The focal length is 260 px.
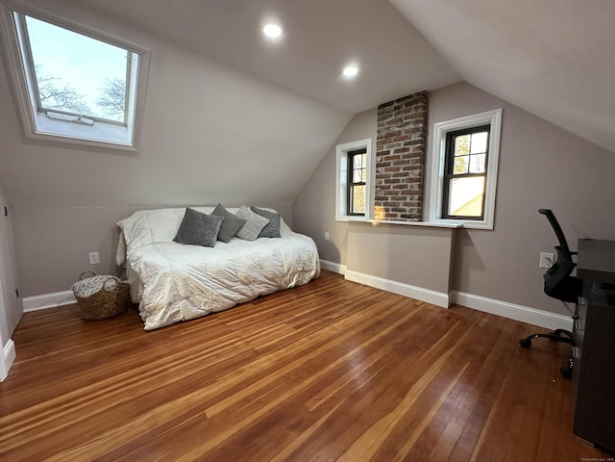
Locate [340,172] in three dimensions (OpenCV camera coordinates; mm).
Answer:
(503, -881, 3865)

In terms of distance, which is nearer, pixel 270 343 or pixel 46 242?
pixel 270 343

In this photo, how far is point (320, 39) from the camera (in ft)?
6.43

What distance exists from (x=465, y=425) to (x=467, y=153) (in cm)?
255

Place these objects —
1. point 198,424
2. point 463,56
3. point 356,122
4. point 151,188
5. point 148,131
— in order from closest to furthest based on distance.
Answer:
point 198,424 < point 463,56 < point 148,131 < point 151,188 < point 356,122

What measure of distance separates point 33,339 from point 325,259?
3.35 meters

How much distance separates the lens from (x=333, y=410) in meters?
1.35

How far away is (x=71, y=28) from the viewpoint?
5.85ft

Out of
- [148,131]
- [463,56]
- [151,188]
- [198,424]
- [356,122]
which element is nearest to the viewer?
[198,424]

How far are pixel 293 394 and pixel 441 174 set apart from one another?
2679 millimetres

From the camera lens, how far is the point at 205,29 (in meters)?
1.86

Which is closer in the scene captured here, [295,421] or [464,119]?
[295,421]

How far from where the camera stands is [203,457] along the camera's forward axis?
3.59 ft

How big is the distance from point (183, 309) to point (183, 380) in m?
0.84

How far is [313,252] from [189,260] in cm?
163

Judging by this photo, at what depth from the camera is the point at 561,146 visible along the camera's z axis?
2.14 metres

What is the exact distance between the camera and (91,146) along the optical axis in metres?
2.41

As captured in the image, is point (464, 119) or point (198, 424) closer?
point (198, 424)

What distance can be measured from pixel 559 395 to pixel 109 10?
12.1 feet

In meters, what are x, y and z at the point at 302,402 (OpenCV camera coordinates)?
(-0.03, 0.94, 1.40)

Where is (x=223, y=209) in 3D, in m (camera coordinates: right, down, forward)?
(-1.16, -0.30, 3.53)

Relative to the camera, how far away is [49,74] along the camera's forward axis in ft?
6.70

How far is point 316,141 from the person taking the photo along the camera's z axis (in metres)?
3.75
